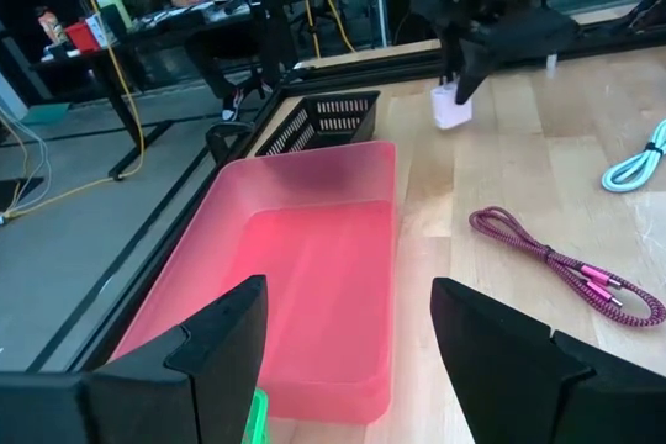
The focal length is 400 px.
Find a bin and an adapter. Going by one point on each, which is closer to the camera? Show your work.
Bin: pixel (312, 284), depth ~ 36.5 cm
Adapter: pixel (449, 109), depth ~ 47.5 cm
Compare the depths: 36.5 < 47.5
Answer: bin
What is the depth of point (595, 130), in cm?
42.8
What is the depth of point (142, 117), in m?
3.286
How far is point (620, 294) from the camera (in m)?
0.278
